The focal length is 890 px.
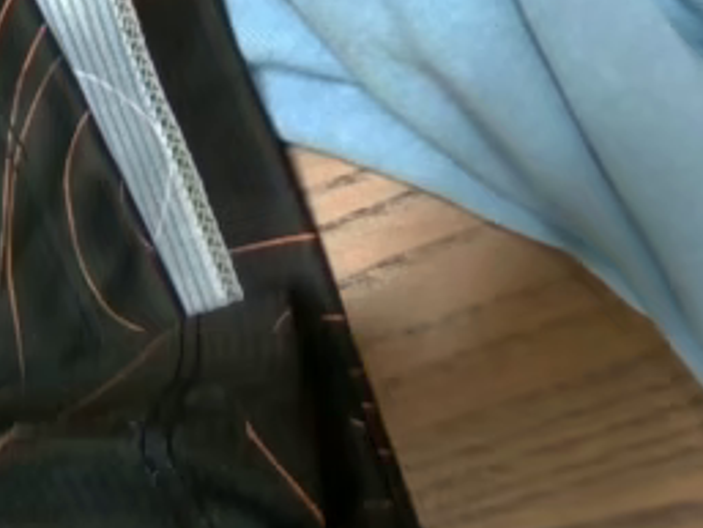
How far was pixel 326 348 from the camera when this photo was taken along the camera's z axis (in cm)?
16.0

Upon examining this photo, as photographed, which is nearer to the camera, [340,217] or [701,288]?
[701,288]

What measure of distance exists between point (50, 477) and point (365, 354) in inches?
2.46

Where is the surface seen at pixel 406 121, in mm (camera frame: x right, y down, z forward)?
(9, -24, 149)

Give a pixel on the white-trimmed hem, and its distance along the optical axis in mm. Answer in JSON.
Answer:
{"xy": [116, 67], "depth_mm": 156}

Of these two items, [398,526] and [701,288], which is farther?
[398,526]

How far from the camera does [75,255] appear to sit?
16.2 centimetres

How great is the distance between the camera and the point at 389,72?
0.143 m

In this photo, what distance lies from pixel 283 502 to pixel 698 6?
0.350ft

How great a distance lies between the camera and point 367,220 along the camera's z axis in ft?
0.526

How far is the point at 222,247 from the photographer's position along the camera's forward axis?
0.159 meters

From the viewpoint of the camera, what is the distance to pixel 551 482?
159 mm

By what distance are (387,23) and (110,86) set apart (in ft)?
0.171

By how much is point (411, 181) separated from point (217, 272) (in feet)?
0.126

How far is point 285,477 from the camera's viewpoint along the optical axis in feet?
0.515

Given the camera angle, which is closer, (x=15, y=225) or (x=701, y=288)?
(x=701, y=288)

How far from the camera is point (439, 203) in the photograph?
15.9 centimetres

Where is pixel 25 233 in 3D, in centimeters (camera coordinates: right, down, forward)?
(-6.1, -0.6, 16.3)
